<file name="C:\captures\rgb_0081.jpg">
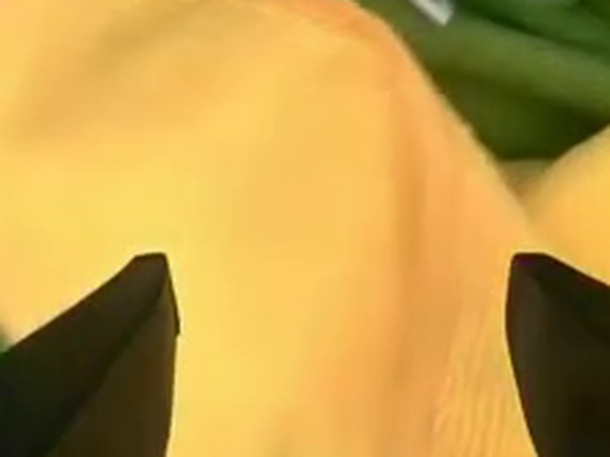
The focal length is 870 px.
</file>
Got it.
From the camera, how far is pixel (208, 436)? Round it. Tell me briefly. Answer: 0.15 meters from the camera.
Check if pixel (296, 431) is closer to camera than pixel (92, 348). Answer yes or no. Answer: no
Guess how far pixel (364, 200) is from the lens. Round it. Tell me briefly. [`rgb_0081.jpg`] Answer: 0.14 meters from the camera.
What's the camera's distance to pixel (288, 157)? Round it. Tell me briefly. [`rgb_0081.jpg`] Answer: I'd say 0.14 meters.
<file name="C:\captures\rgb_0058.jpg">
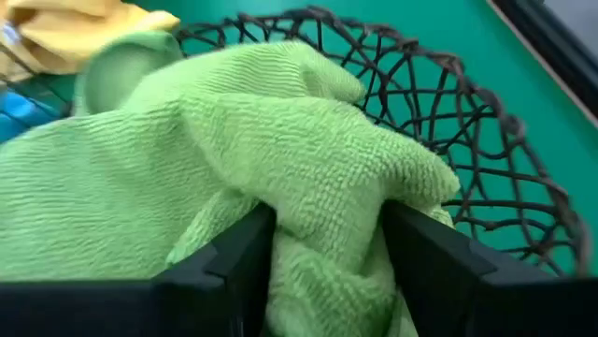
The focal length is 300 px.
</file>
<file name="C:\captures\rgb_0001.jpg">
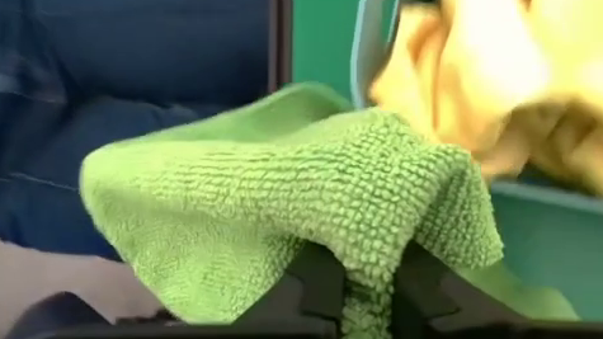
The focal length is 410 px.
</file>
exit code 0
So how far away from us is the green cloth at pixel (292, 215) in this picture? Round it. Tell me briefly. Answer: Approximately 0.09 meters.
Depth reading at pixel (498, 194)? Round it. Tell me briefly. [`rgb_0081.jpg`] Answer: Approximately 0.13 meters.
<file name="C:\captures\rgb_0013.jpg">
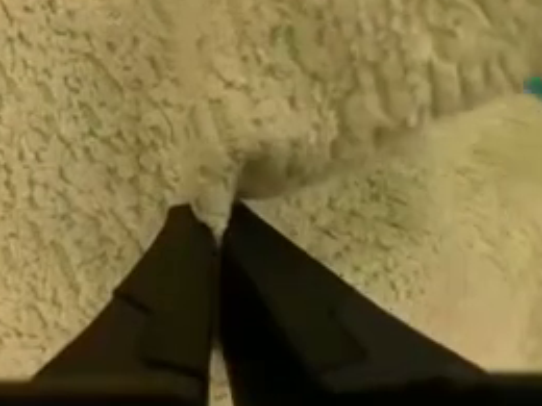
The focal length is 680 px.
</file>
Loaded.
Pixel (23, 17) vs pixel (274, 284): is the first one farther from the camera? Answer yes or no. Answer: yes
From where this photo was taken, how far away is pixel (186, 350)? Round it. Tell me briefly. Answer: Estimated at 0.06 meters.
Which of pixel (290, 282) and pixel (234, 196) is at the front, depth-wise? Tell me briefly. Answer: The closer one is pixel (290, 282).
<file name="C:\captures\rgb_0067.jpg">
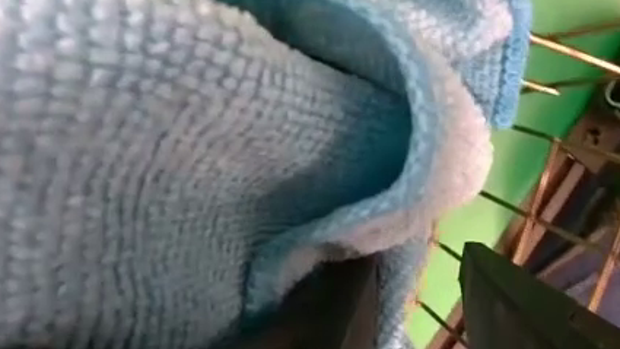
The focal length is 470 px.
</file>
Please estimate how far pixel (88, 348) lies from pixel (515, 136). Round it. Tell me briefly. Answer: Roughly 0.15 meters in a straight line.
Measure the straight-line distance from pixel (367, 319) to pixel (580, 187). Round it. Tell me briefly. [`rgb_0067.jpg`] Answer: Around 0.14 meters, point to point.
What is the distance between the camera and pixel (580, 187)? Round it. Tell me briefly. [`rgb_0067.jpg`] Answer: Roughly 0.18 meters.
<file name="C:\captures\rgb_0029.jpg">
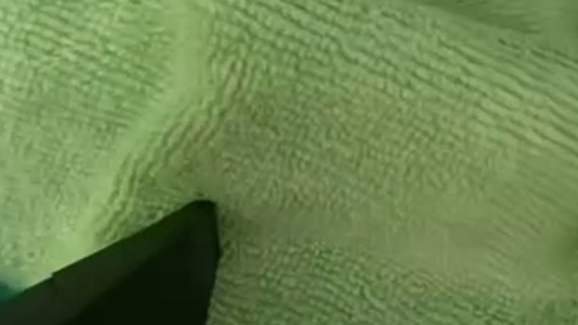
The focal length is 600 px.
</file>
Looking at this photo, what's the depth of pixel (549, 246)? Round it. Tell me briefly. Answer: That's 0.11 meters.
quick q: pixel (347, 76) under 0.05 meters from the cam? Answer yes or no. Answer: no
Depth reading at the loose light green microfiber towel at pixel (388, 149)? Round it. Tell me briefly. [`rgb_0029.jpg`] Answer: Depth: 0.10 meters.
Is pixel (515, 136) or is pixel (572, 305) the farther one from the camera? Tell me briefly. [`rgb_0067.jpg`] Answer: I'd go with pixel (515, 136).
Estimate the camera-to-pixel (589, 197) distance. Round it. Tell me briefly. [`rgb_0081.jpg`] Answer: Somewhere near 0.14 meters.
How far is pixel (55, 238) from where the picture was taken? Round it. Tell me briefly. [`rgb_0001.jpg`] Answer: Approximately 0.48 meters.
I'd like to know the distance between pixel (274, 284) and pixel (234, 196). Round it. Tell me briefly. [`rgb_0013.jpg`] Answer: 0.04 meters or so.
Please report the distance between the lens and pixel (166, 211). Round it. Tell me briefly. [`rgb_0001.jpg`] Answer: The camera is 0.11 meters from pixel (166, 211).
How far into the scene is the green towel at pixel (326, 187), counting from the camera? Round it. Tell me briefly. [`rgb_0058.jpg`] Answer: 0.08 meters or so.
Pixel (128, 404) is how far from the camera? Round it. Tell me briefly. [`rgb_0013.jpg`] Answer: It's roughly 0.03 meters from the lens.
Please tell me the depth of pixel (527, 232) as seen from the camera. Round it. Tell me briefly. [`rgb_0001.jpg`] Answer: About 0.24 meters from the camera.
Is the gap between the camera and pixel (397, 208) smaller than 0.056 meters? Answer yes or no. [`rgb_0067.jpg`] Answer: no
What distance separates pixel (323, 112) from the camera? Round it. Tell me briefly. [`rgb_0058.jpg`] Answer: Close to 0.09 meters.
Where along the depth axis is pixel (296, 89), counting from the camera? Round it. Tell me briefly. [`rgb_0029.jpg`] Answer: Estimated at 0.10 meters.
